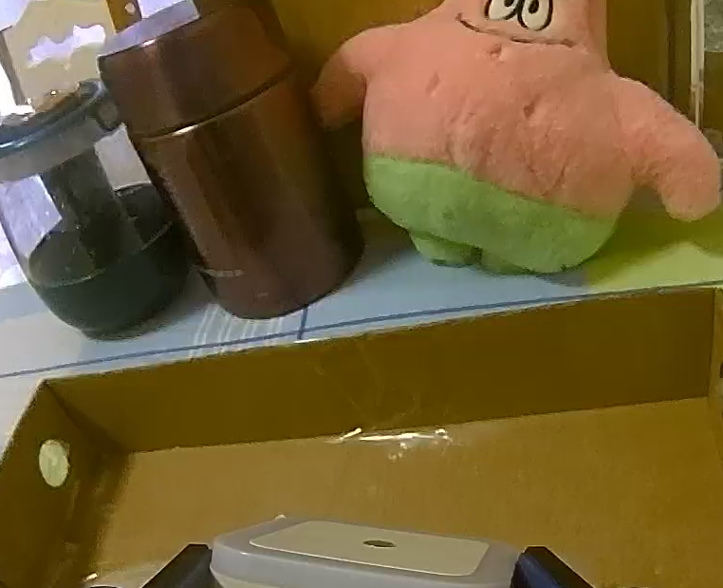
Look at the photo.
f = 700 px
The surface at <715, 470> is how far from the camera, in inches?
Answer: The camera is 10.6 in from the surface at <715, 470>.
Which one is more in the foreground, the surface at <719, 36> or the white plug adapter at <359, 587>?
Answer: The white plug adapter at <359, 587> is closer to the camera.
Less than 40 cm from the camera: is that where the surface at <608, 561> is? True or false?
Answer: True
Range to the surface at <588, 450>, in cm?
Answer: I'd say 29.7 cm.
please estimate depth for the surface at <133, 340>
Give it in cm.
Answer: It's roughly 47.7 cm from the lens.
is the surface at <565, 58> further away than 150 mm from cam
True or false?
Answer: True
